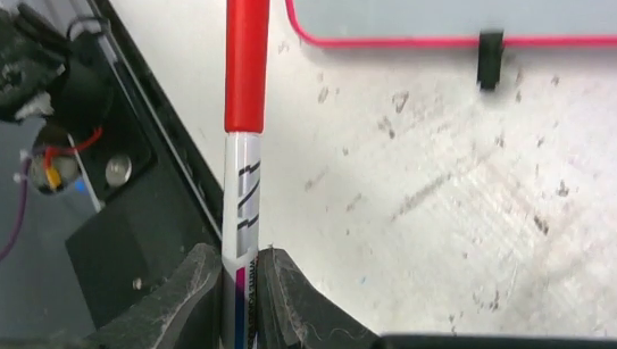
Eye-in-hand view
Question: please estimate depth for pixel (548,291)
Answer: 29.3cm

Question: please estimate depth for pixel (592,327)
Answer: 28.0cm

Question: please estimate depth for pixel (301,288)
Answer: 10.3cm

Question: please estimate depth for pixel (366,51)
Answer: 38.5cm

Question: please estimate depth for pixel (501,96)
Answer: 33.7cm

Question: please estimate depth for pixel (363,221)
Answer: 34.5cm

